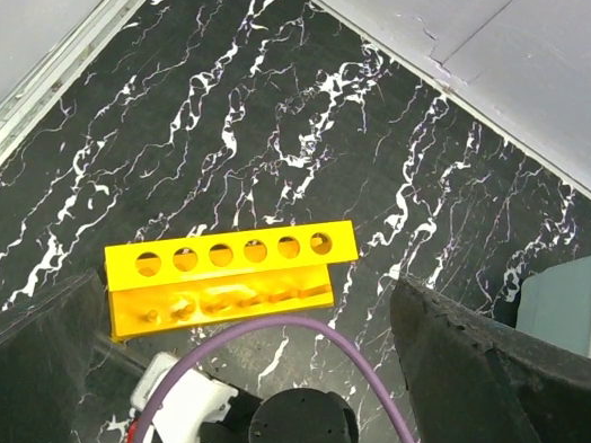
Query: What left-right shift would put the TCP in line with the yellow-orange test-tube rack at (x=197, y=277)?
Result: left 4.3 cm
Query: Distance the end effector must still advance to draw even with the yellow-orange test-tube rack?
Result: 15.5 cm
